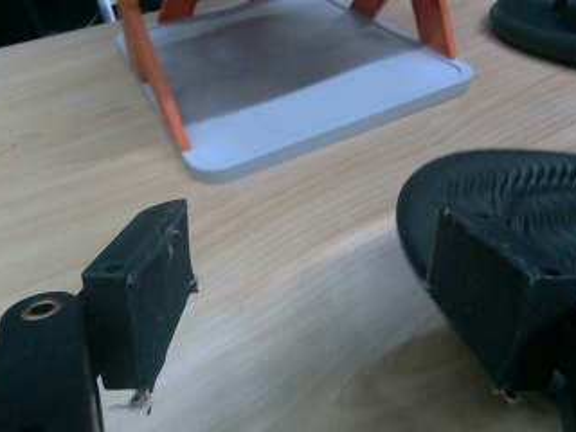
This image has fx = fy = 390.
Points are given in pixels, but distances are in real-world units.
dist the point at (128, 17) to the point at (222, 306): 0.189 metres
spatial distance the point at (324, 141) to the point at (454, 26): 0.242 metres
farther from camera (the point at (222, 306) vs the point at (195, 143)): the point at (195, 143)
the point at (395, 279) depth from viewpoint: 0.200 metres
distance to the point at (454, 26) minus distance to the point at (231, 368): 0.231 metres
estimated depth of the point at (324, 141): 0.273 metres
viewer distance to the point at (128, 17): 0.240 metres
